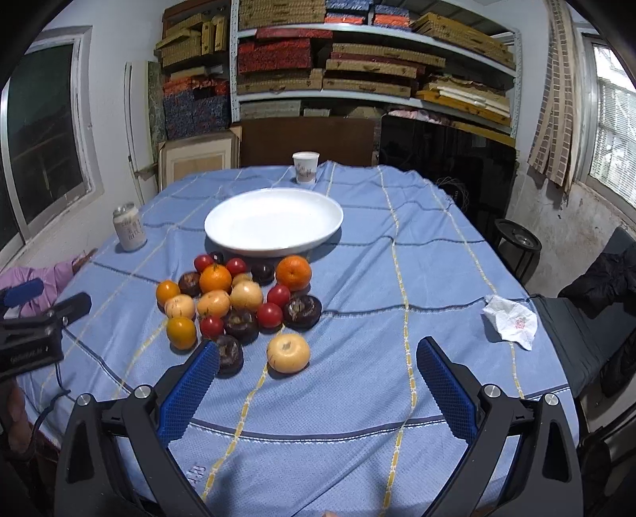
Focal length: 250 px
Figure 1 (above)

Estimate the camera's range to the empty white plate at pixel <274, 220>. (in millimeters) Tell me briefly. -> Around 477mm.
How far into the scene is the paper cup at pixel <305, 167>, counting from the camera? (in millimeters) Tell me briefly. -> Estimated at 627mm.
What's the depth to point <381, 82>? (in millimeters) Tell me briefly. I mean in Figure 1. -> The camera is 1120mm from point <381, 82>.
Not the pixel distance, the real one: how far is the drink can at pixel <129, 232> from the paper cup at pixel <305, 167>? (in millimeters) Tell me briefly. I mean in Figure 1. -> Roughly 471mm.
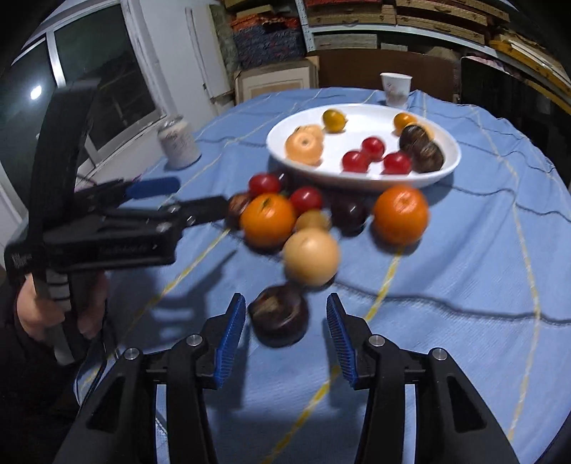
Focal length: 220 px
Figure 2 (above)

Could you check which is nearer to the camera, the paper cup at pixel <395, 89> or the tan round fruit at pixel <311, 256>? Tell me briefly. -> Should be the tan round fruit.
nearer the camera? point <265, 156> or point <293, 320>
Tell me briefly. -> The closer one is point <293, 320>.
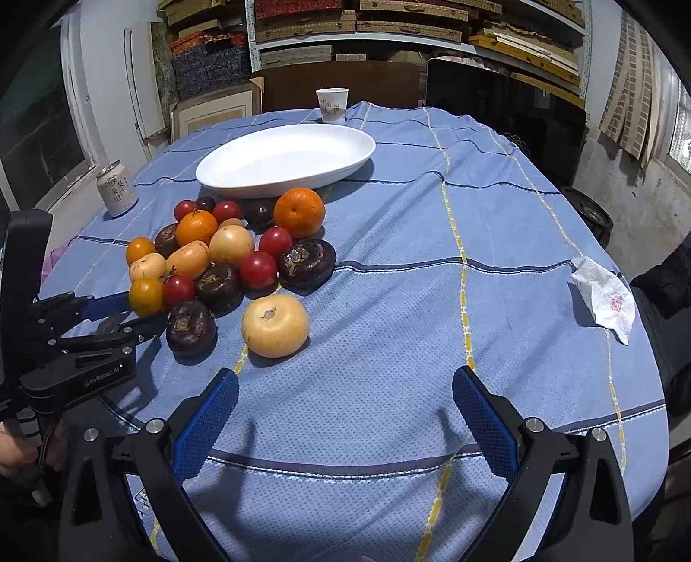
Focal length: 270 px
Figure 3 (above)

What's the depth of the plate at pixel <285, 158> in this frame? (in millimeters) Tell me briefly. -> The plate at pixel <285, 158> sits about 369mm away.
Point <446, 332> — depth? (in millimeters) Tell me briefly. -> 174mm.
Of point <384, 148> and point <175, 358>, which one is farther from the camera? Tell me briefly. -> That's point <384, 148>.
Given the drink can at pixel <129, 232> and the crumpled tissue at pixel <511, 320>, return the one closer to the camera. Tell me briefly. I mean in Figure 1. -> Pretty sure it's the crumpled tissue.
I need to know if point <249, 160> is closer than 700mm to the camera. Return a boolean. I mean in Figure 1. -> false
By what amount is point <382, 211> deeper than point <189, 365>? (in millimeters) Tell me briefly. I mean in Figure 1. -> Approximately 454mm.
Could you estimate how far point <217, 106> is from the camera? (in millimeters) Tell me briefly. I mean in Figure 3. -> Looks like 1097mm.
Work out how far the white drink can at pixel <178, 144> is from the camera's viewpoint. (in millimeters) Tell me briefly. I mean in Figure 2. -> Looks like 321mm.
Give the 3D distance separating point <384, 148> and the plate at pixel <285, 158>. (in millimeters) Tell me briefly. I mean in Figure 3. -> Somewhere around 168mm.
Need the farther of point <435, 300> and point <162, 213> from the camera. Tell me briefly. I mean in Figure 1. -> Point <162, 213> is further.
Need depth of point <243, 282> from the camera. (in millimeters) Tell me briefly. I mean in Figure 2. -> Close to 175mm.
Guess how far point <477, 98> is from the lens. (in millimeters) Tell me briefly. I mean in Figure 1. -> About 1020mm.
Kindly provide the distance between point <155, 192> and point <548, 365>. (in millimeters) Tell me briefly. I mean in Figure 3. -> Roughly 576mm in a straight line.
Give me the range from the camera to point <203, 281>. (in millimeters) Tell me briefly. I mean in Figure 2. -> Somewhere near 182mm.
